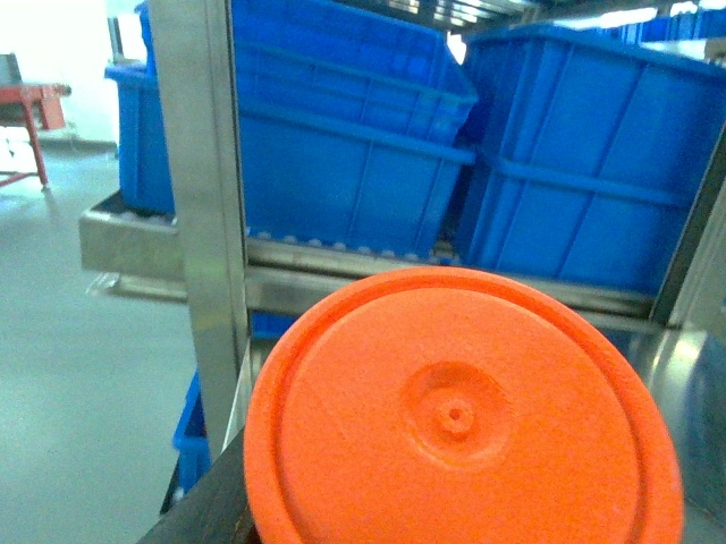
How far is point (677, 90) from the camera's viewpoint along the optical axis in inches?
22.01

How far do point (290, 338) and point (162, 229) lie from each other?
509 mm

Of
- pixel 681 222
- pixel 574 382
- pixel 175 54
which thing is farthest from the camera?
pixel 681 222

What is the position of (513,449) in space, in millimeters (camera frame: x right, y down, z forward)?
(20, 24, 65)

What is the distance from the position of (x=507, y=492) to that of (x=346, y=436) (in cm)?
2.4

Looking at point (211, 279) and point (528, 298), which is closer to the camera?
point (528, 298)

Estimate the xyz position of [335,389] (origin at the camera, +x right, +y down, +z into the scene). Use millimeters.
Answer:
(-5, 16, 67)

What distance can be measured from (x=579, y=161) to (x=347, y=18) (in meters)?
0.456

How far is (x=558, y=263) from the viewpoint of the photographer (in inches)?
25.71

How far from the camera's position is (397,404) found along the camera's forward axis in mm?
67

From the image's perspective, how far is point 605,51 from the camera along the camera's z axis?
53.1cm

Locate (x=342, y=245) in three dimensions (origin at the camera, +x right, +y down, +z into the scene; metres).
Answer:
(-0.042, -0.051, 0.635)

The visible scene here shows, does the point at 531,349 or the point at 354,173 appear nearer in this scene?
the point at 531,349

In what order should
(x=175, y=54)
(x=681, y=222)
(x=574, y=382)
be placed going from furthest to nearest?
(x=681, y=222), (x=175, y=54), (x=574, y=382)

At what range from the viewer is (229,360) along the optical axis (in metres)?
0.554

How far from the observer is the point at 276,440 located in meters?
0.065

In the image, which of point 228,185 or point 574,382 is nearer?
point 574,382

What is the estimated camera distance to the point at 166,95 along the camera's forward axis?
1.361 feet

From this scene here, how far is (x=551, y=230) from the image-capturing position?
0.630 meters

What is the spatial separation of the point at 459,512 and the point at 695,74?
68.2 centimetres

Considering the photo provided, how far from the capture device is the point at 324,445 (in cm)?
6.5

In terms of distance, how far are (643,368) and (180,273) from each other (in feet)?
1.859

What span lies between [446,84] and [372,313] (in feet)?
2.245
